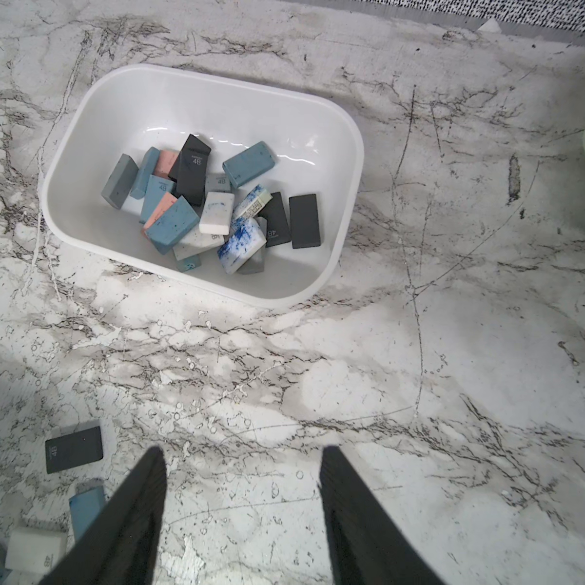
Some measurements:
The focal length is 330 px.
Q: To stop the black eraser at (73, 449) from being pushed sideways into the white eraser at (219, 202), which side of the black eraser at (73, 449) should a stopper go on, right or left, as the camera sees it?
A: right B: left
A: A
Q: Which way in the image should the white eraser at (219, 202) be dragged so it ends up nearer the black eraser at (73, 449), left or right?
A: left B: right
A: A
